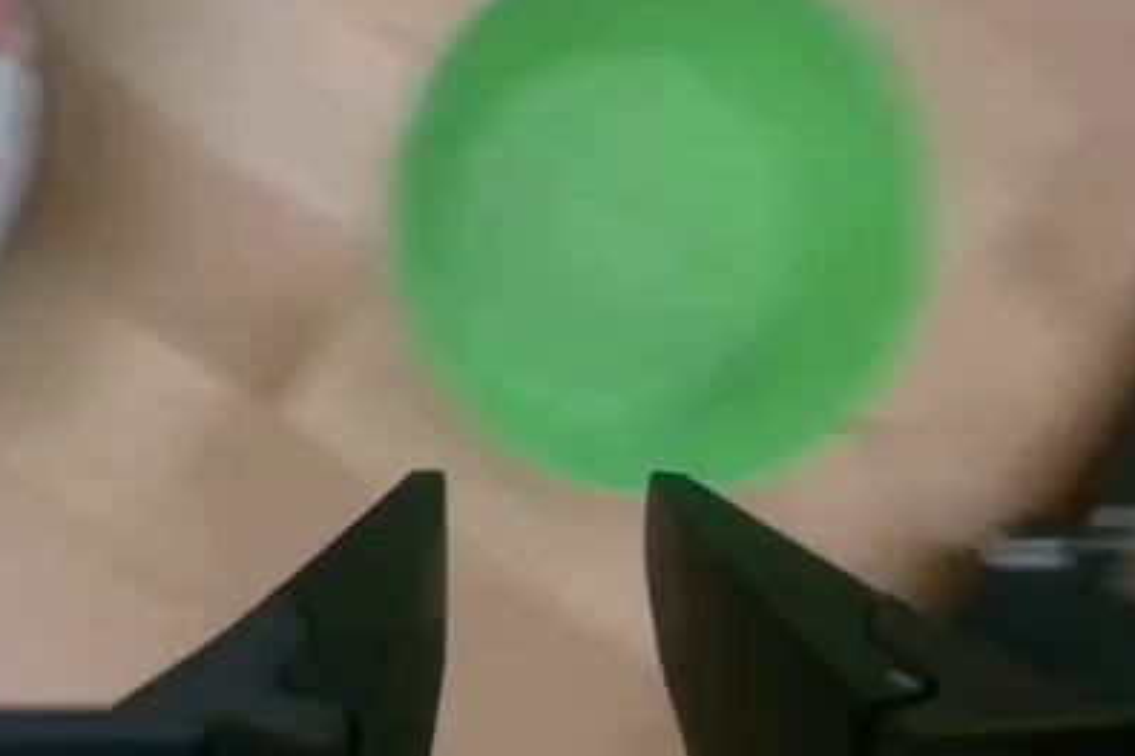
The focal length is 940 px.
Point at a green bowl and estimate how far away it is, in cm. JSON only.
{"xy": [662, 196], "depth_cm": 24.3}
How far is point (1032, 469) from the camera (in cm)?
25.6
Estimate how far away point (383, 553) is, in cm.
8.1
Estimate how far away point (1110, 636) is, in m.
0.256
